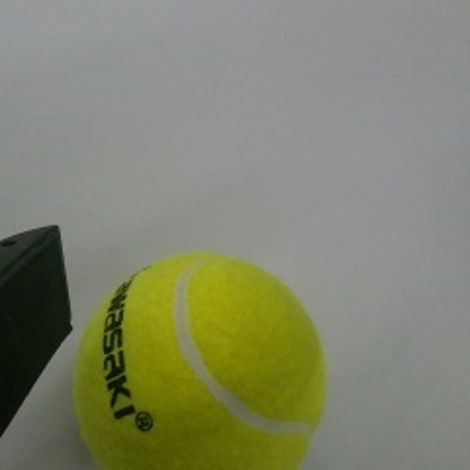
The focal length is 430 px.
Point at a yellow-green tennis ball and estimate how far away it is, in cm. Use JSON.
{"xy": [200, 369], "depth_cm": 8.9}
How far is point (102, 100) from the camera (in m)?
0.184
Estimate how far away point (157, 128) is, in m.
0.187
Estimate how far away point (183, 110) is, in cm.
19.5
